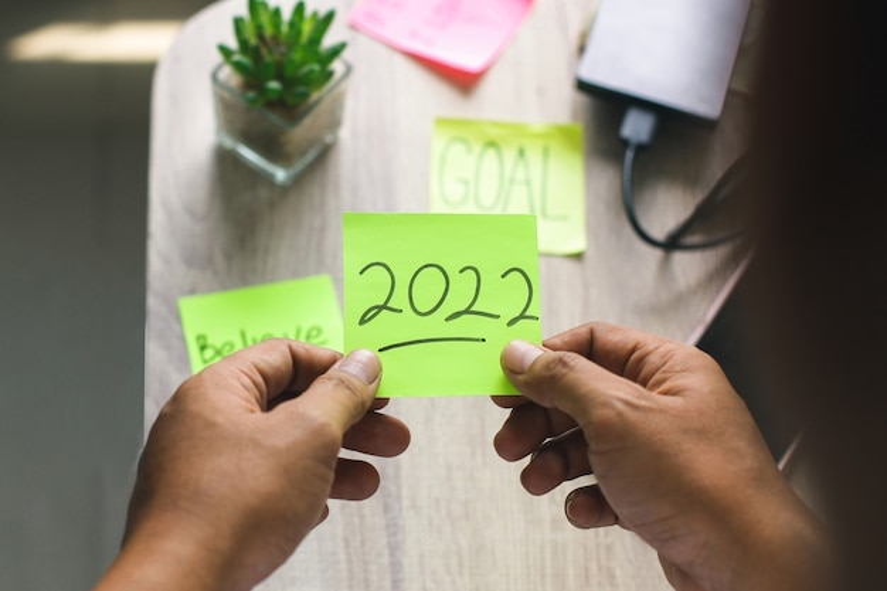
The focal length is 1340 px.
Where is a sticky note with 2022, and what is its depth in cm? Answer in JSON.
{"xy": [439, 298], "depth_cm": 51.5}
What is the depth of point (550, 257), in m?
0.634
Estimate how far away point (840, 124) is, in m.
0.372
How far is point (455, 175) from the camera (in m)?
0.647
